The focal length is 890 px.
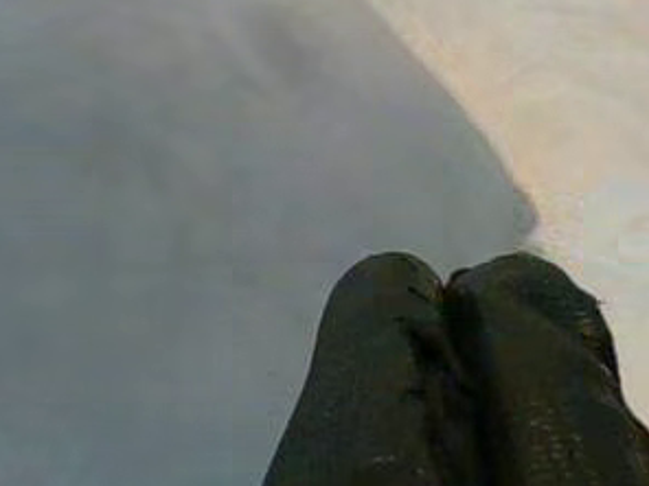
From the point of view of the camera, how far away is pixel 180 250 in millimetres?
223

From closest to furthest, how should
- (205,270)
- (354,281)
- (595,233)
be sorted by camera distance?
(354,281) → (205,270) → (595,233)

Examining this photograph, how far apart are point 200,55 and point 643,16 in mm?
444

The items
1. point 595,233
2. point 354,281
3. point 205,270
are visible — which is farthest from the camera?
point 595,233

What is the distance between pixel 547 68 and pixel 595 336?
525 millimetres

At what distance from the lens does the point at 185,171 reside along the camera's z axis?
238 mm

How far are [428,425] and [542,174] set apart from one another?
423 mm

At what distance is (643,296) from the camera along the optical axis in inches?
14.41

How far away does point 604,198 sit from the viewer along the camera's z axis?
1.433ft

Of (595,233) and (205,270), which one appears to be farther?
(595,233)

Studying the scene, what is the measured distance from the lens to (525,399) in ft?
0.225

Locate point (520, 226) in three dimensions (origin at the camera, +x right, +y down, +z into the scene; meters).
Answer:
(0.083, -0.007, 0.373)

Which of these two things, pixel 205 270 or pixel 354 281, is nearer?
pixel 354 281

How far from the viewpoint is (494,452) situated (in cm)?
6.6

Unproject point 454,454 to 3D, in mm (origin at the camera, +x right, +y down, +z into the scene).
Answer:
(10, 15, 65)

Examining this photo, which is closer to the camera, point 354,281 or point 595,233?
point 354,281

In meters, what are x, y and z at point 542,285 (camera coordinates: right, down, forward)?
(0.022, 0.004, 0.087)

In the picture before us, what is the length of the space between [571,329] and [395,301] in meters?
0.016

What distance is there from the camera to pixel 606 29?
60.6cm

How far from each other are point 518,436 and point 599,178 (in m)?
0.409

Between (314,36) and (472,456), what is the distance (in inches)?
9.56

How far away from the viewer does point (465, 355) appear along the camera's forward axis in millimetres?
77

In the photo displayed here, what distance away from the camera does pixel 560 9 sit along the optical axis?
2.142 ft
